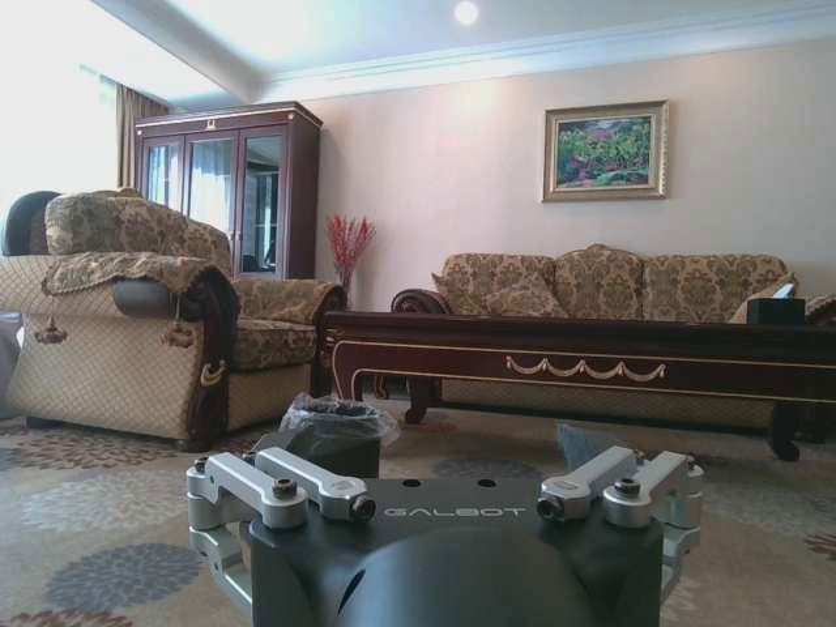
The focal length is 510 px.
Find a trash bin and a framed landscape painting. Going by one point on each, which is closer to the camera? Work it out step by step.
Trash bin: at (337, 434), depth ≈ 111.4 cm
Framed landscape painting: at (605, 150), depth ≈ 337.6 cm
Compare the depths: 111.4 < 337.6
Answer: trash bin
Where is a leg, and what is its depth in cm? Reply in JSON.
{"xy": [781, 438], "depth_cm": 189.3}
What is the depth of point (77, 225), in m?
1.885
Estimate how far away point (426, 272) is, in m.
3.767
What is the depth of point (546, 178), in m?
3.496
